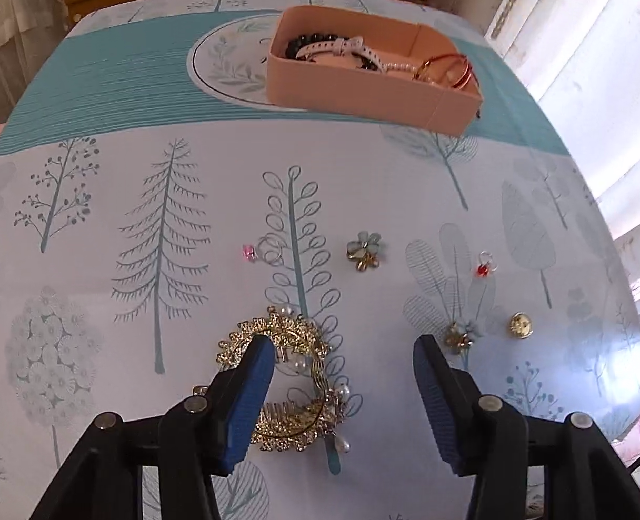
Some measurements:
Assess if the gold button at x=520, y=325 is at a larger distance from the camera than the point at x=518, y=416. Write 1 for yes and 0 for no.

1

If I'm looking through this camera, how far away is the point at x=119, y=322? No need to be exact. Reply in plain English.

16 centimeters, roughly.

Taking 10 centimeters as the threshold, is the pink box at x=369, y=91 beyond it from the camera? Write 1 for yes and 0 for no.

1

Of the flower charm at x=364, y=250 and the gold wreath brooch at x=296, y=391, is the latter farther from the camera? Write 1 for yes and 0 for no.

0

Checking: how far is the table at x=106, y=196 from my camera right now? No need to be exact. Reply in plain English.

The table at x=106, y=196 sits about 19 centimeters away.

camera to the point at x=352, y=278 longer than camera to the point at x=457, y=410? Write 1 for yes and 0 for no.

1

